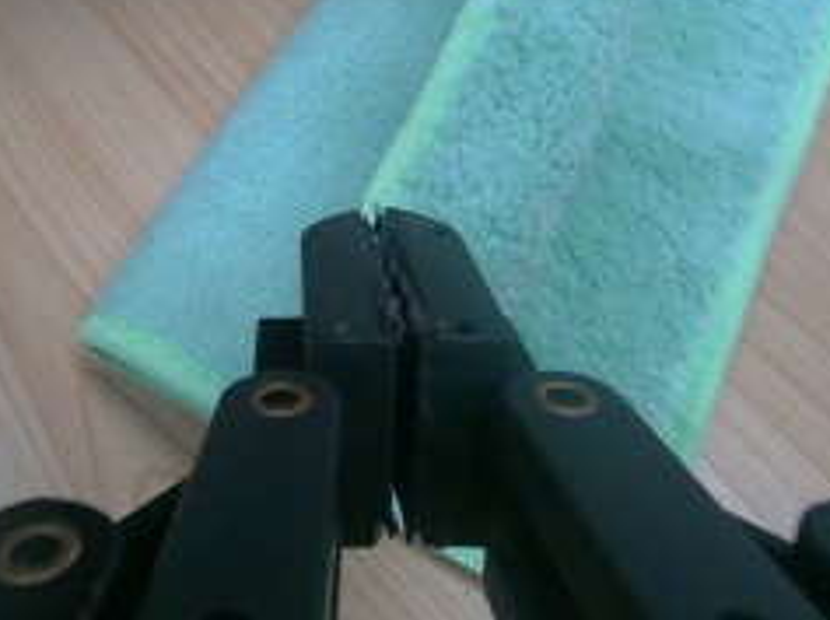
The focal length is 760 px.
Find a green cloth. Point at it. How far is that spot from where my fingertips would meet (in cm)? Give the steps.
Where the fingertips would meet: at (367, 275), depth ≈ 11.2 cm
Green cloth: at (548, 75), depth ≈ 17.2 cm
Forward = object depth - fingertip depth = 17.2 - 11.2 = 6.0 cm
Right of the fingertips ≈ 4.6 cm
Down from the fingertips ≈ -4.2 cm
Straight-line distance = sqrt(forward^2 + right^2 + down^2) = sqrt(6.0^2 + 4.6^2 + (-4.2)^2) = 8.6 cm
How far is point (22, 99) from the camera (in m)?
0.210
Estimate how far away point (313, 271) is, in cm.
9.3
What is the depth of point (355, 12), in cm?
21.0
